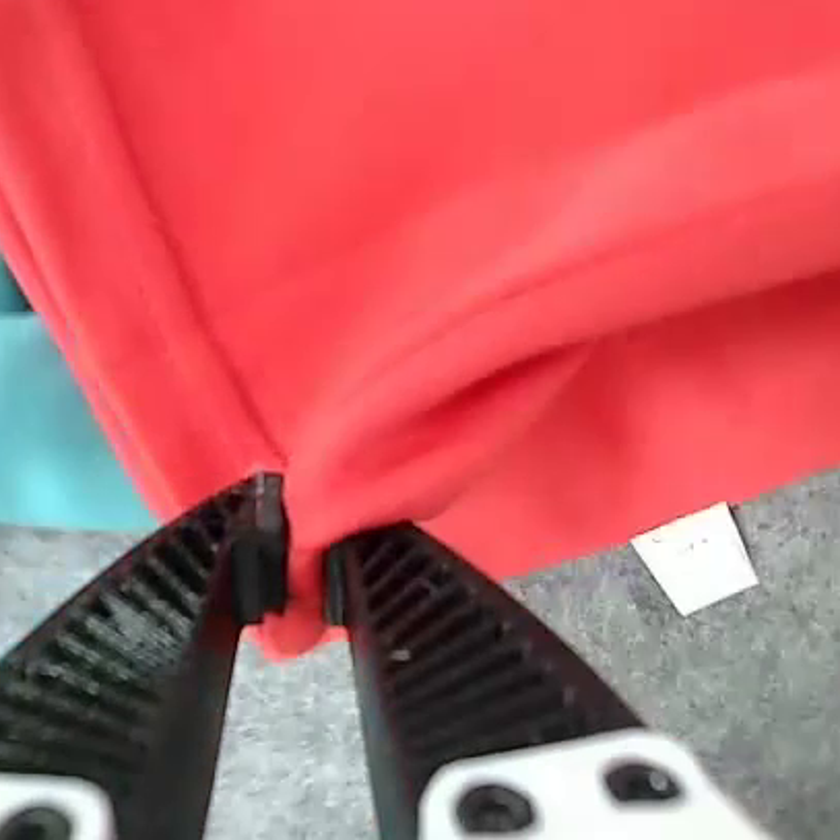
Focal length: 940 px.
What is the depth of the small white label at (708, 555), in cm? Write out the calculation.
Actual size ≈ 1.7 cm
Edge pixels: (655, 580), (746, 539)
Apparent size = √((746 - 655)² + (580 - 539)²) = 100 px
Distance = focal length × actual size / apparent size = 940 × 1.7 / 100 = 16.0 cm
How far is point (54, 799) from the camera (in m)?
0.070
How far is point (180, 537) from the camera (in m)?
0.110
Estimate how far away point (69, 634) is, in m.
0.093
